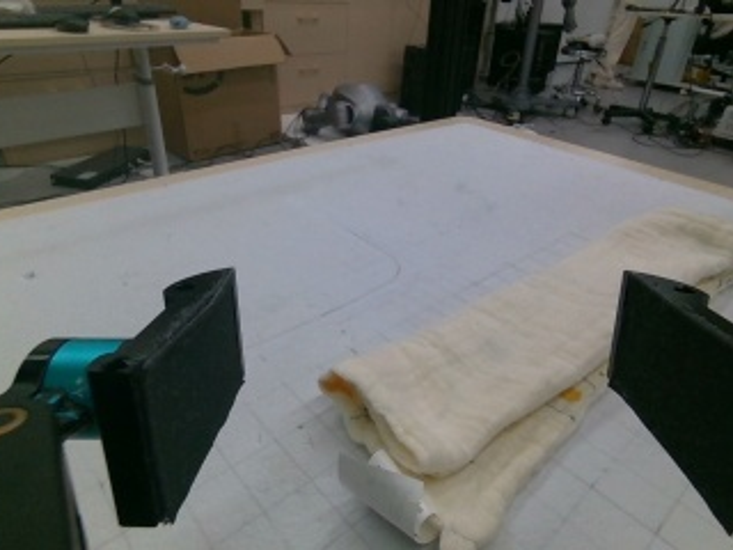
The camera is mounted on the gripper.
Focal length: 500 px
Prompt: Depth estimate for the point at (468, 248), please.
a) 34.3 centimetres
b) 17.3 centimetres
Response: a

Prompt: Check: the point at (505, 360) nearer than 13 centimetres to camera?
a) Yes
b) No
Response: b

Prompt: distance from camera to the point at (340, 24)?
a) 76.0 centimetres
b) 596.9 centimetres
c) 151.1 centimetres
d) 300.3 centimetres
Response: d

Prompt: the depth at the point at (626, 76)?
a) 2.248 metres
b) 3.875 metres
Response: b

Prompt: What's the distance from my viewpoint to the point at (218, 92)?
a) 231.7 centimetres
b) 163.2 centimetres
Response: a

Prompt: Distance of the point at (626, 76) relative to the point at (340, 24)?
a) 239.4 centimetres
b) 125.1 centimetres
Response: a

